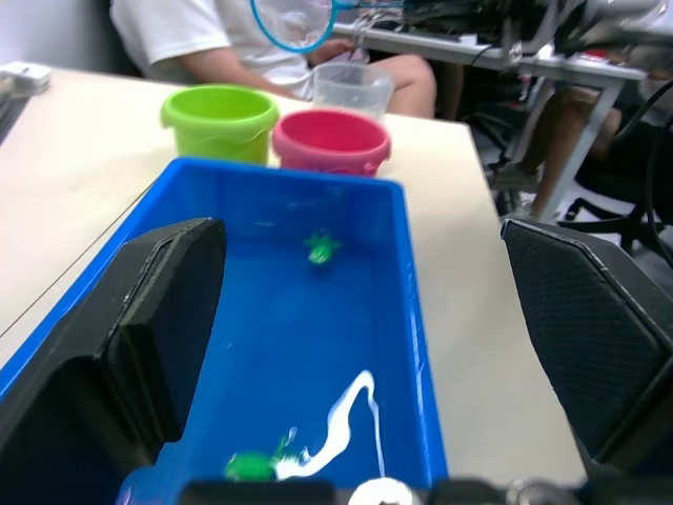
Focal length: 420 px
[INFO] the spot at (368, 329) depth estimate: 0.291 m
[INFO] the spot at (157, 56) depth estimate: 0.768 m
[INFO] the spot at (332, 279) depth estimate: 0.331 m
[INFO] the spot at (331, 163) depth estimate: 0.343 m
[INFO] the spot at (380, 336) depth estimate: 0.280 m
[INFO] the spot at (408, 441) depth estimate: 0.187 m
